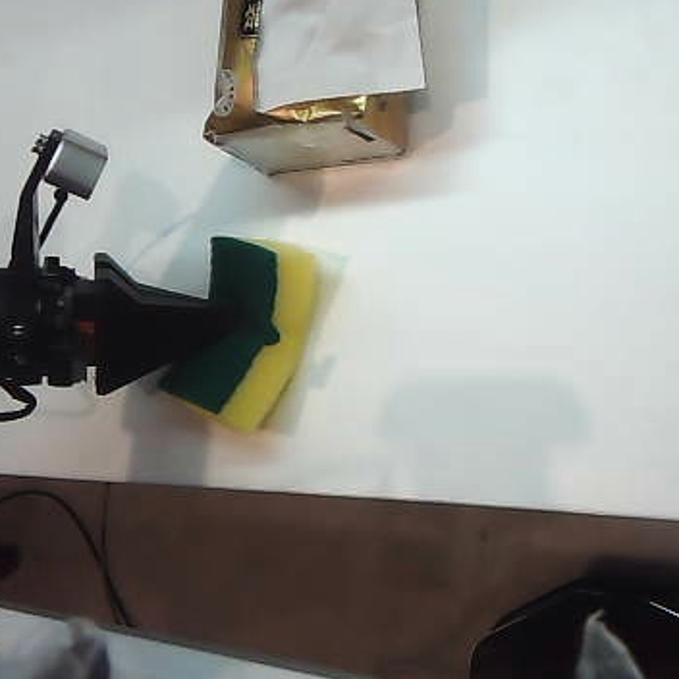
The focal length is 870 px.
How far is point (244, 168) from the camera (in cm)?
52.4
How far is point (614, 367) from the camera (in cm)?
37.7
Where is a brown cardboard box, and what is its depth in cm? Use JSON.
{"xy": [348, 130], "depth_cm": 43.3}
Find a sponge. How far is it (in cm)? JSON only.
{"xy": [236, 377], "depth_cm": 47.0}
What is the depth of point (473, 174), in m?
0.435
